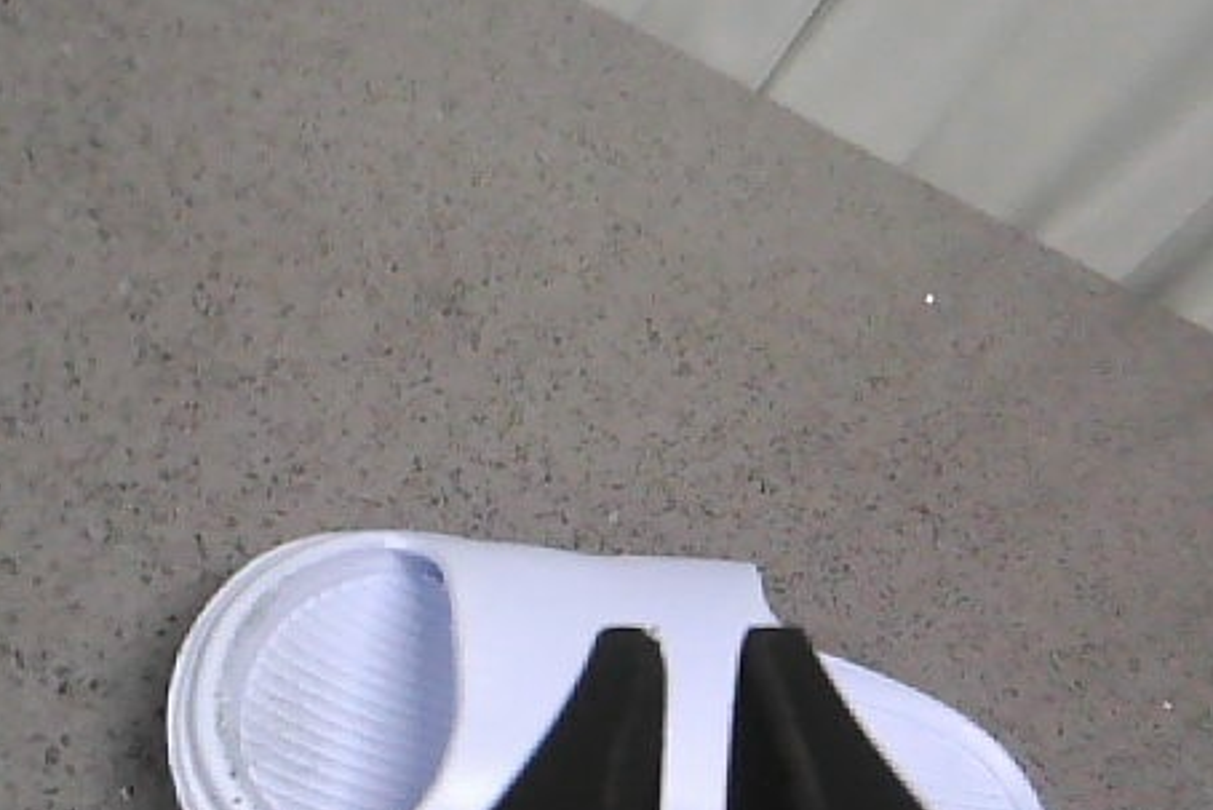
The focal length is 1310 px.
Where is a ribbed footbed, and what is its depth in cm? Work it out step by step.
Position in the image: (345, 715)
Edge pixels: (250, 670), (450, 728)
Apparent span = sqrt((450 - 250)**2 + (728 - 670)**2) = 208 px
True span ~ 4.2 cm
Distance from the camera = focal length * true span / apparent span = 1310 * 4.2 / 208 = 26.5 cm
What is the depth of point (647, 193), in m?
0.52
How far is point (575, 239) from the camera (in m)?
0.47
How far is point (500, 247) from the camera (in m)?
0.44
